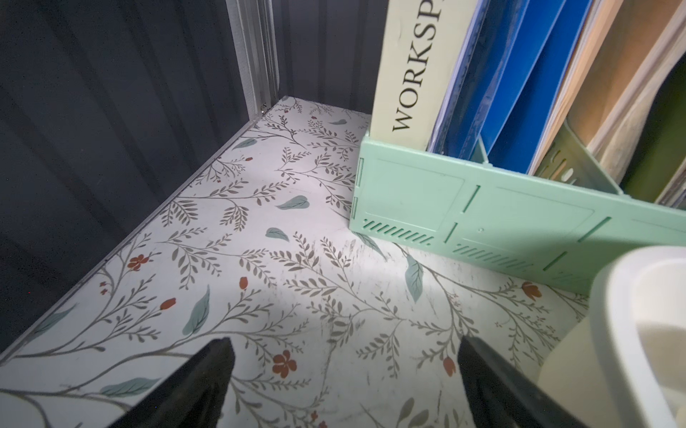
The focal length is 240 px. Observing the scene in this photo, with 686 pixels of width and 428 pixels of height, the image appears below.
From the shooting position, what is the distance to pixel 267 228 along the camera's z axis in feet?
0.738

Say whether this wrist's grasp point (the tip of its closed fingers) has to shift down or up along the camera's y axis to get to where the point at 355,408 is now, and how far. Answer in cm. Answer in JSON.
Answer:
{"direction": "down", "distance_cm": 5.7}

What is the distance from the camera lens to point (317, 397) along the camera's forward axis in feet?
0.472

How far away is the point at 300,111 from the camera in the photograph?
37.6cm

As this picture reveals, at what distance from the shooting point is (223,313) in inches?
6.76

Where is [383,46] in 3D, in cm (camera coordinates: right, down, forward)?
(2.3, -8.8, 13.4)

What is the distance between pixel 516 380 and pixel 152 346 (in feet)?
0.642

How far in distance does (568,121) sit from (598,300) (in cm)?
16.8

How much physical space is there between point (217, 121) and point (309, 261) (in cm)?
30.7

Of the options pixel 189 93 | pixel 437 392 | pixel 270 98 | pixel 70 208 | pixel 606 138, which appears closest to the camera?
pixel 437 392

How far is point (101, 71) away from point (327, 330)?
0.307m

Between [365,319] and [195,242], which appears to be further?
[195,242]

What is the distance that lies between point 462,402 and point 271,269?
154 millimetres

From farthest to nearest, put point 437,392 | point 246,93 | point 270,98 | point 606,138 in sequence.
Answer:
point 270,98 → point 246,93 → point 606,138 → point 437,392

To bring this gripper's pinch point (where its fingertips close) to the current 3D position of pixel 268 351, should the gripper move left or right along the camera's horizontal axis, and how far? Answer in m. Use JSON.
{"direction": "left", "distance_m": 0.049}

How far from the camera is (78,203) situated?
235 mm

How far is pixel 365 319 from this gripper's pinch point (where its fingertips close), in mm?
85

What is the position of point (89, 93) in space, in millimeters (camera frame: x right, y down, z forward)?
(-238, -106, 226)

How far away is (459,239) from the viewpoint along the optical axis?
19.9 cm

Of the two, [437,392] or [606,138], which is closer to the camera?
[437,392]

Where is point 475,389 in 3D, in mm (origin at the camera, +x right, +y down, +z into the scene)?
(47, 58, 84)

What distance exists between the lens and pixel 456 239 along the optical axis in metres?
0.200

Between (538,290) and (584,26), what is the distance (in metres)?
0.175

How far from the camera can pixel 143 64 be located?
10.47 inches

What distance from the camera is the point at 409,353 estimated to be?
0.162 m

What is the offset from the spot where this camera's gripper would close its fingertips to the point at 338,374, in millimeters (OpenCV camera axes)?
(-3, 45, 57)
